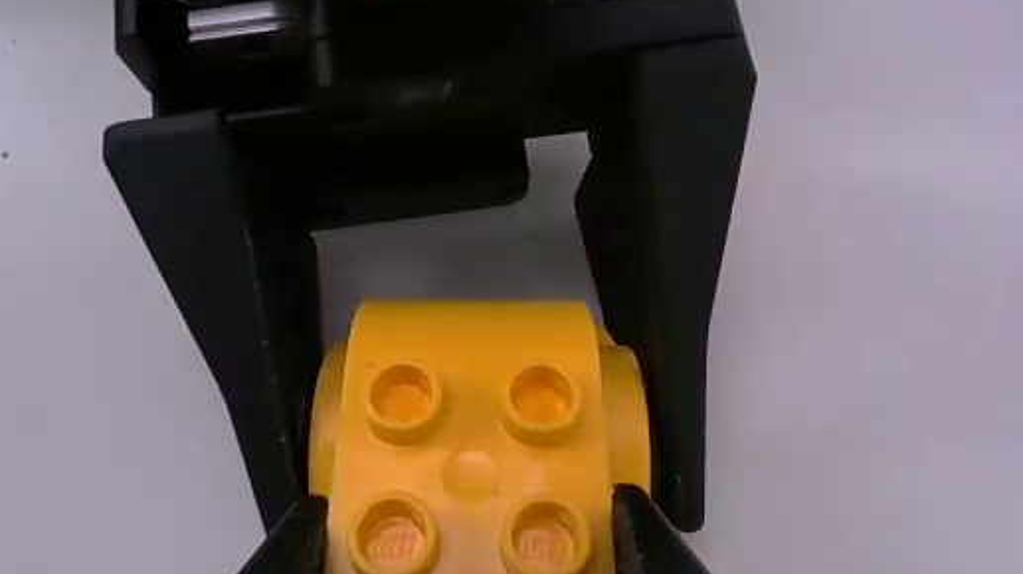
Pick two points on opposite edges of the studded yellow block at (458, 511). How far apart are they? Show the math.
Real size ≈ 3.2 cm
Edge pixels: (331, 511), (610, 511)
Size in the image = 610 - 331 = 279 px
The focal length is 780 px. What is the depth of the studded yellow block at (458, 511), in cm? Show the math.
Depth = focal length * real size / size in the image = 780 * 3.2 / 279 = 8.9 cm
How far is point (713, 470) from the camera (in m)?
0.148
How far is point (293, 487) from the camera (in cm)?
12.1
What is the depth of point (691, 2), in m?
0.120
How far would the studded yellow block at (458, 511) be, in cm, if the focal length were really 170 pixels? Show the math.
Depth = focal length * real size / size in the image = 170 * 3.2 / 279 = 1.9 cm
